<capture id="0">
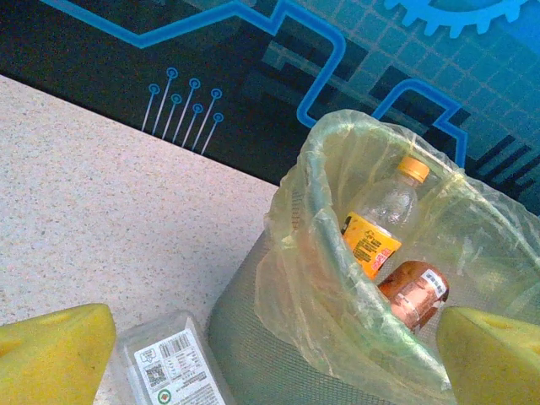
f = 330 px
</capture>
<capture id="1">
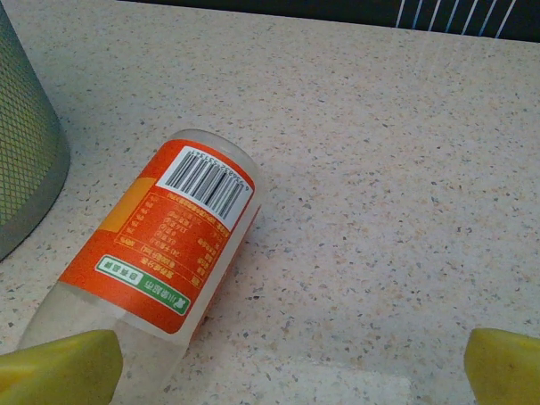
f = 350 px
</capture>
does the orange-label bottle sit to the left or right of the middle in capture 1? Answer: left
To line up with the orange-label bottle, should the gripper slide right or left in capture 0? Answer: right
